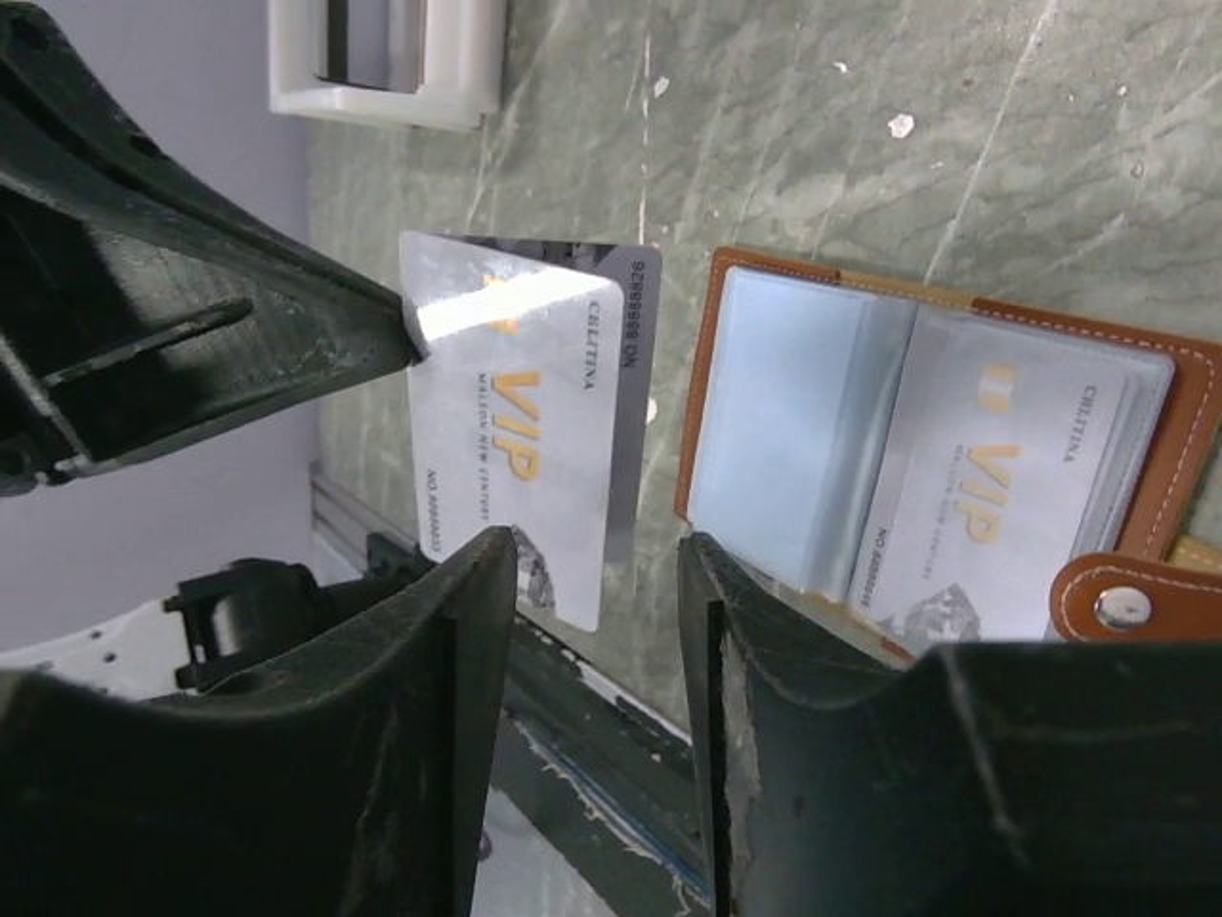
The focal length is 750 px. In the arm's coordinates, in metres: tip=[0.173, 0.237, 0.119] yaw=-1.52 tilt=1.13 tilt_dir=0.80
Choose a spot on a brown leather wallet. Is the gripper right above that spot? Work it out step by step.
Brown leather wallet: pixel (1169, 568)
Going straight down, the gripper lands at: (910, 484)
Offset right in the image ≈ 0.067 m
Offset up in the image ≈ -0.003 m
Image right, in the arm's axes = (cos(yaw), sin(yaw)) = (cos(-1.52), sin(-1.52)) = (0.051, -0.999)
Image up, in the arm's axes = (-sin(yaw), cos(yaw)) = (0.999, 0.051)
Move = offset right * image right + offset up * image up = 0.067 * (0.051, -0.999) + (-0.003) * (0.999, 0.051) = (0.000, -0.067) m
New position = tip + move = (0.173, 0.237) + (0.000, -0.067) = (0.173, 0.170) m
Distance to move = sqrt(0.000^2 + (-0.067)^2) = 0.067 m
Lined up (within 0.02 m)? 0.067 >= 0.02, so no
